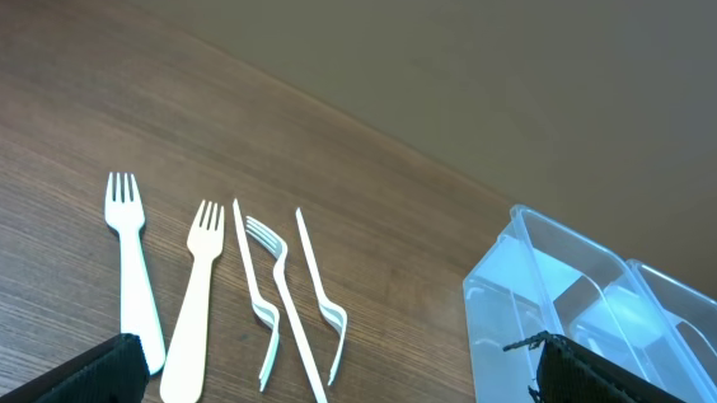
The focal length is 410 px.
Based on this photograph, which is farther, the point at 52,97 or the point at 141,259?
the point at 52,97

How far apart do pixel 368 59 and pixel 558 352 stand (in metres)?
0.524

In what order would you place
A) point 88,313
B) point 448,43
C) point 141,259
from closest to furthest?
point 88,313, point 141,259, point 448,43

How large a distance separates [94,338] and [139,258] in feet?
0.197

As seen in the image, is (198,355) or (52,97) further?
(52,97)

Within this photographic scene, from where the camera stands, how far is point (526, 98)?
0.564m

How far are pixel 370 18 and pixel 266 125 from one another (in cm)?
19.7

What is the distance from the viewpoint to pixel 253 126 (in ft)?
1.534

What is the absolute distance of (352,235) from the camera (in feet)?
1.323

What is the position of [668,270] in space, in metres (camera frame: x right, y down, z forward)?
(0.511, 0.114, 0.691)

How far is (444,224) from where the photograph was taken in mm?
505

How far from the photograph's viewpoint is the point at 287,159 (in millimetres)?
450

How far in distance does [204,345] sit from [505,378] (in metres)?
0.213

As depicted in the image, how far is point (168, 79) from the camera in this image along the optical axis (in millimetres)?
456

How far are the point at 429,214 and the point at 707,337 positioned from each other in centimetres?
30.9

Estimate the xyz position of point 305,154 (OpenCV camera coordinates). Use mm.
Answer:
(-61, -54, 475)

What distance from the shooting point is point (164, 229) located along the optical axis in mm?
302

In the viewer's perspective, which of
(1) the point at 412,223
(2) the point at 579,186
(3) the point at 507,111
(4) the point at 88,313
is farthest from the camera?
(2) the point at 579,186

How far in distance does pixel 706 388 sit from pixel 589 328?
13.4cm

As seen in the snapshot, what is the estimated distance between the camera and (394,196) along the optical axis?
0.499 meters

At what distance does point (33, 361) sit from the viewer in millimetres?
201

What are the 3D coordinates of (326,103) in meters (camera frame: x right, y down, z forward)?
(-0.048, -0.142, 0.601)

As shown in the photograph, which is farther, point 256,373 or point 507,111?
point 507,111
